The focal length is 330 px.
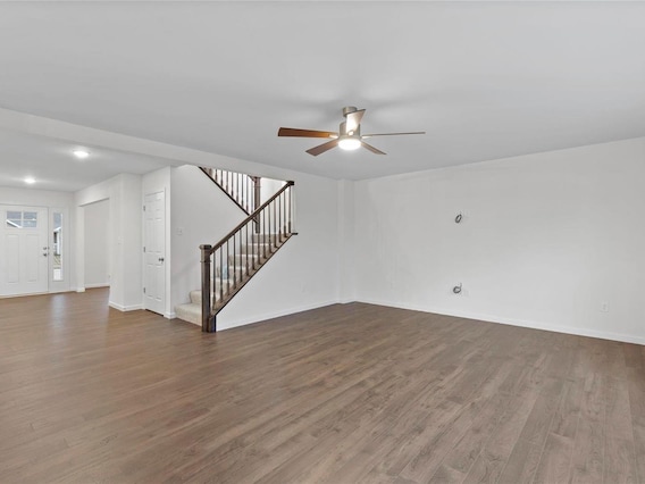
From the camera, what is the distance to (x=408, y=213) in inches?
244

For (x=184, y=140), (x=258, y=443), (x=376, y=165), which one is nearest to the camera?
(x=258, y=443)

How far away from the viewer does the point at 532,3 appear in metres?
1.74

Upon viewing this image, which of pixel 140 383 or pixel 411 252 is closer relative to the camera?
pixel 140 383

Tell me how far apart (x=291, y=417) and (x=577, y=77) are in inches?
132

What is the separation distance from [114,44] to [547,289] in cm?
562

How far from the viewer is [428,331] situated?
4678 mm

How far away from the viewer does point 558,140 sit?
4.18 meters

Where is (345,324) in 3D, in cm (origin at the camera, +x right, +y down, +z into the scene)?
(36, 127, 505)

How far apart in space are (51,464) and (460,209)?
18.6ft

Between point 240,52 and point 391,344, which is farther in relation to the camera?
point 391,344

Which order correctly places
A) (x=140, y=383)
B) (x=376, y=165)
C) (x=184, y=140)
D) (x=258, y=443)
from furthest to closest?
(x=376, y=165), (x=184, y=140), (x=140, y=383), (x=258, y=443)

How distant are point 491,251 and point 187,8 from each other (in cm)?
507

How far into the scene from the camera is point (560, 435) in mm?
2210

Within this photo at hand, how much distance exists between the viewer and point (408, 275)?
6187 millimetres

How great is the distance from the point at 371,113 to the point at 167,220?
3.87m

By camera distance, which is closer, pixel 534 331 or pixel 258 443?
pixel 258 443

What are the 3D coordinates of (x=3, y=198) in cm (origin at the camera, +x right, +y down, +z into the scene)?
(-721, -99, 732)

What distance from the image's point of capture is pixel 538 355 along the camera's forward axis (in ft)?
12.3

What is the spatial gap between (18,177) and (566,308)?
9.77 metres

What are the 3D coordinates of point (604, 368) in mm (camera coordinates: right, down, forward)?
(2850, 1280, 3355)

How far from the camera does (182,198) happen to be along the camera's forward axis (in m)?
5.51

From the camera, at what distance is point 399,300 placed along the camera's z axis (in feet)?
20.7
